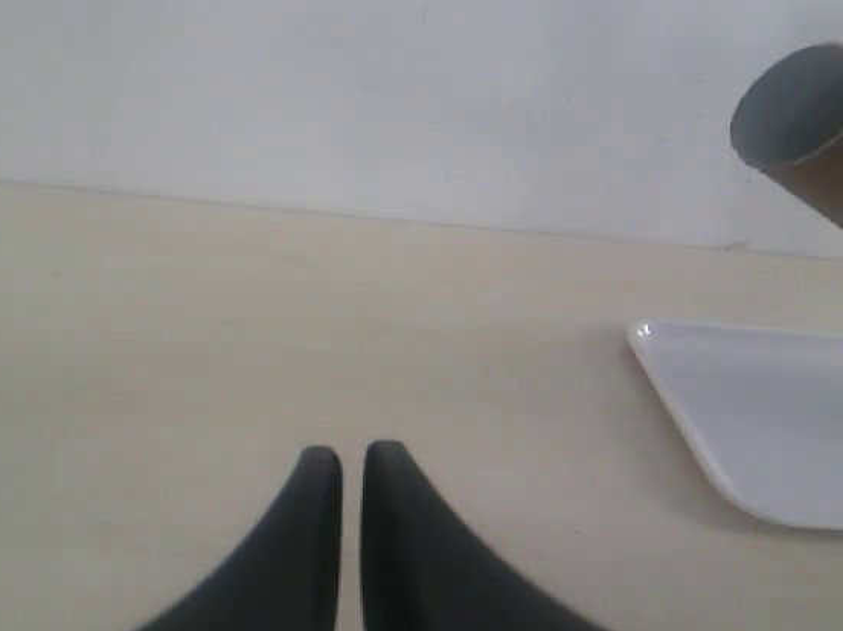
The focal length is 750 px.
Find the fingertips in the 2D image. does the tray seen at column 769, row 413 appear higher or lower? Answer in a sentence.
The tray seen at column 769, row 413 is higher in the 2D image.
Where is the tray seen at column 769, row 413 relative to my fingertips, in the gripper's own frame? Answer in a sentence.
In the gripper's own frame, the offset from the fingertips to the tray seen at column 769, row 413 is 25.7 centimetres right, 14.1 centimetres down and 32.2 centimetres forward.
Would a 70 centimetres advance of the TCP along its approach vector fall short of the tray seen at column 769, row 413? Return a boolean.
false
